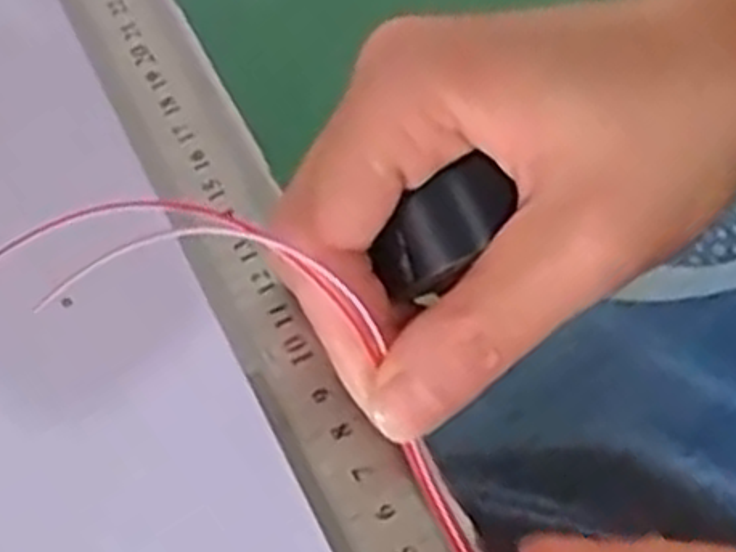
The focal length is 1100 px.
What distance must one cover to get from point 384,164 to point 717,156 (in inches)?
2.54

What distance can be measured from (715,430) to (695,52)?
17.8 cm

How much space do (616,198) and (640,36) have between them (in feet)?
0.119

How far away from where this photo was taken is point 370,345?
22.2 centimetres

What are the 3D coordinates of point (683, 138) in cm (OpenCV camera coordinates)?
(6.0, -2.6, 21.7)

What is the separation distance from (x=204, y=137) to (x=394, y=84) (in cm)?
7.8

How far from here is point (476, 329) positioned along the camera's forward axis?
0.216 meters

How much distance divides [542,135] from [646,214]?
0.082 ft

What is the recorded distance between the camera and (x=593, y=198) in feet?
0.702

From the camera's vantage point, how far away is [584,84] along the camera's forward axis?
216mm

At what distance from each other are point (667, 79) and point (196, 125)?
118 mm

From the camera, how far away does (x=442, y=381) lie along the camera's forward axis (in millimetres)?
217

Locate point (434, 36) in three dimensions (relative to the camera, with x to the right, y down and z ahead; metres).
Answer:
(0.013, -0.047, 0.220)

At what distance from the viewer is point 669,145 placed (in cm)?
21.5

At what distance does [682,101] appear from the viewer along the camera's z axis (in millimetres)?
217

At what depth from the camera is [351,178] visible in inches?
8.57

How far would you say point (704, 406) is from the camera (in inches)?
14.41

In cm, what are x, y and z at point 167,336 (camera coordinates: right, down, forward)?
(-4.4, 1.3, 23.8)
